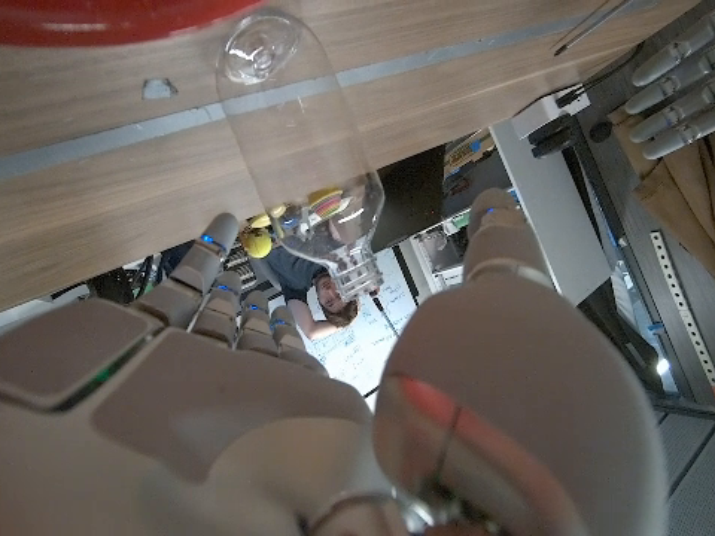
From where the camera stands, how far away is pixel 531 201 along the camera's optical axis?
1742mm

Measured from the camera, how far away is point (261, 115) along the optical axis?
0.527 feet

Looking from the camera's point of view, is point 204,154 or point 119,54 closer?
point 119,54

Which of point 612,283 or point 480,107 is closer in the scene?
point 480,107

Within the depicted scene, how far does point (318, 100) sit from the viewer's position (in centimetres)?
16.1

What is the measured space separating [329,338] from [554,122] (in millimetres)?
1565

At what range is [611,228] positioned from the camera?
6.138ft

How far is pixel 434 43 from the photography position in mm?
271

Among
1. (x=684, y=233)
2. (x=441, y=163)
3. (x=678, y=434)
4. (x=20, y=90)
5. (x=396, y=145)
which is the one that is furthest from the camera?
(x=678, y=434)

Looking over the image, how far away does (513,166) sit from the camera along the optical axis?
5.701 feet

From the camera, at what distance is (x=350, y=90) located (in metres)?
0.270

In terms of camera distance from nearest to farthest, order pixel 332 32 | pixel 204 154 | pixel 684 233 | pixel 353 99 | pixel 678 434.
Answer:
1. pixel 332 32
2. pixel 204 154
3. pixel 353 99
4. pixel 684 233
5. pixel 678 434

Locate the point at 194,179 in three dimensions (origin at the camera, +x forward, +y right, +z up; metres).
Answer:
(0.275, -0.142, 0.071)

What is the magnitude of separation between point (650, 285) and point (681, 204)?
0.473 m

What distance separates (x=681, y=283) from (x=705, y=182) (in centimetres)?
50.1

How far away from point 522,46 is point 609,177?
5.868ft

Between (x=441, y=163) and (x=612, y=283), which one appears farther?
(x=612, y=283)

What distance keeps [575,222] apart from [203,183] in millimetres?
2052

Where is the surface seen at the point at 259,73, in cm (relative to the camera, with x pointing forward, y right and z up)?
(15.9, -4.8, 8.7)

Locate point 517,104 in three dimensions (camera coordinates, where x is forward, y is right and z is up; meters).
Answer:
(0.633, 0.285, 0.272)

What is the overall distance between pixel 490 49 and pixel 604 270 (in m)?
1.991

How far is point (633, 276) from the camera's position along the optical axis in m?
1.870

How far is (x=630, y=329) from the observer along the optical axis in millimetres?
1977
